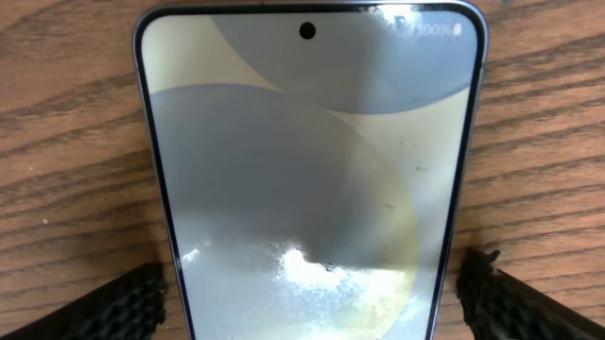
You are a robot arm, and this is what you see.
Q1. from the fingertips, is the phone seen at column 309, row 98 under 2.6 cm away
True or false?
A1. False.

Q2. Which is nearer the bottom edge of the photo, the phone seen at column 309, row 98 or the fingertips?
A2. The fingertips.

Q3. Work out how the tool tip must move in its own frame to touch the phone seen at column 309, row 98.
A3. Right 0.3 cm; up 5.5 cm; forward 0.6 cm.

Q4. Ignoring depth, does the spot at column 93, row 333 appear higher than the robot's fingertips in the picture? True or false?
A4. False.

